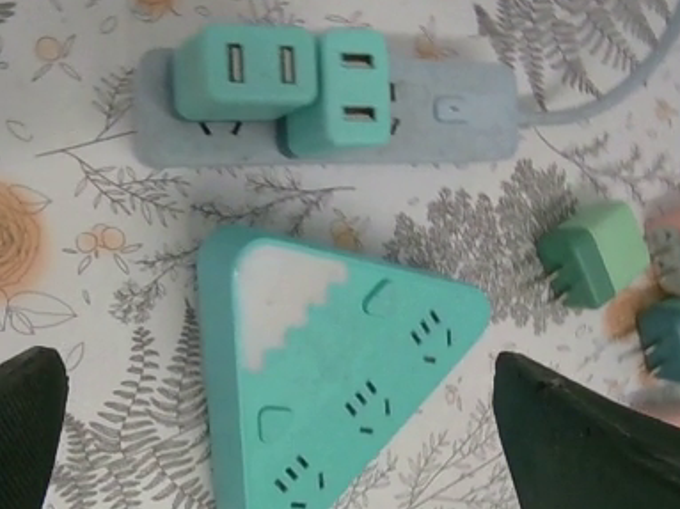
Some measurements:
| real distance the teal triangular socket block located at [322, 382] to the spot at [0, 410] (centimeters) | 17.5 |
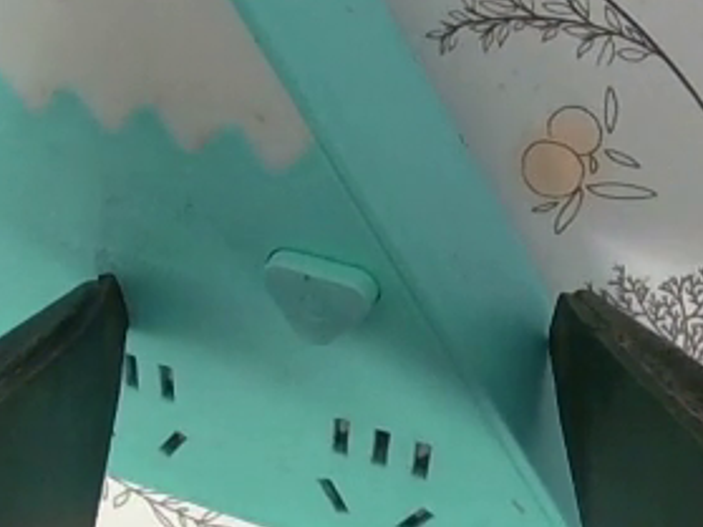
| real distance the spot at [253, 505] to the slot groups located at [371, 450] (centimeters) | 3.0 |
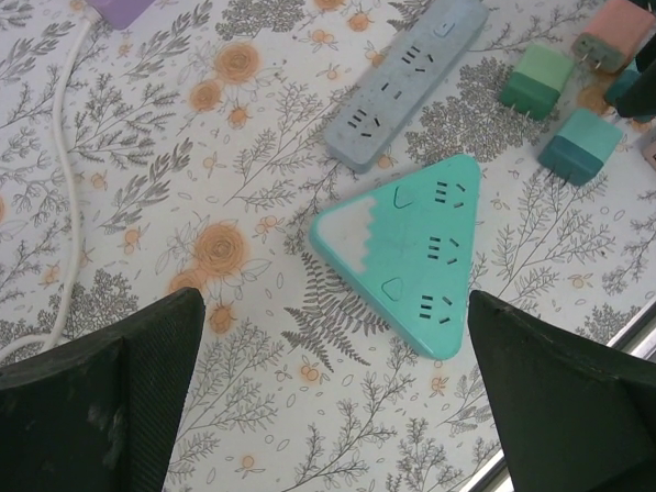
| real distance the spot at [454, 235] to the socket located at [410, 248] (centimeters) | 3.4 |
